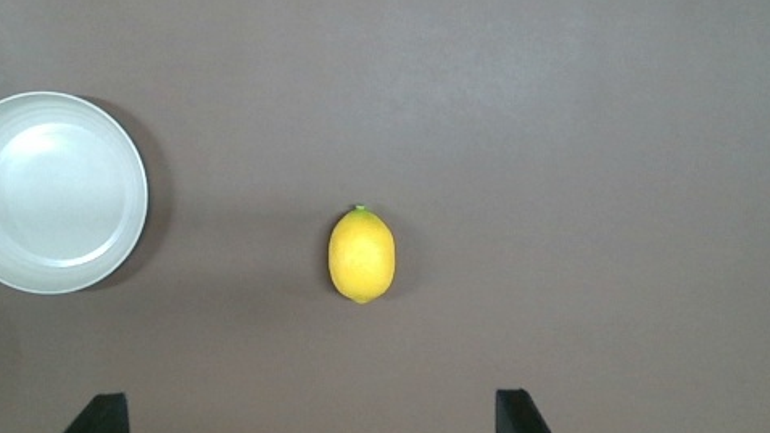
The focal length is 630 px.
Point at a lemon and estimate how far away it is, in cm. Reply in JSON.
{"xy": [361, 253], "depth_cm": 56.7}
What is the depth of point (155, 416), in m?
0.64
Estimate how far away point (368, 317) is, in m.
0.64
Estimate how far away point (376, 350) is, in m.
0.64
